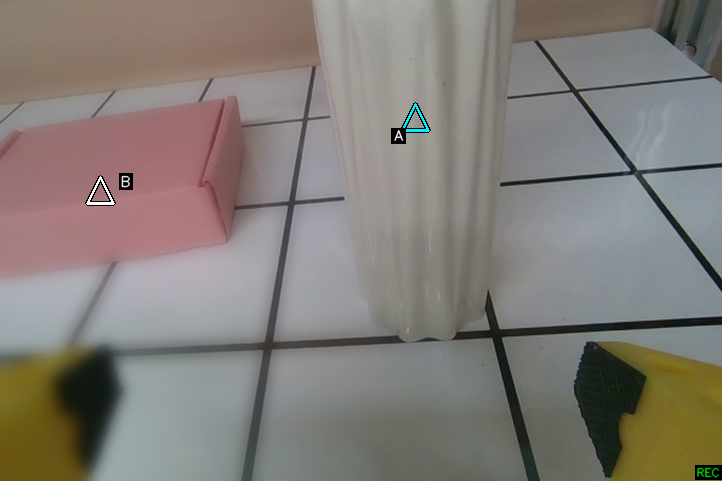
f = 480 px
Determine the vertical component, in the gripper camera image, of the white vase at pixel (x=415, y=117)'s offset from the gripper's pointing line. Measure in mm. Up: 31mm.
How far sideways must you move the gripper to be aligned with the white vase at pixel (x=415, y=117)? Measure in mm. Right: 20mm.
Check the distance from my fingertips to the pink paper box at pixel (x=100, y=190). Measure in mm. 213mm.
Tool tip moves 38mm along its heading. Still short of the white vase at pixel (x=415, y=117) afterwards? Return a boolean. True
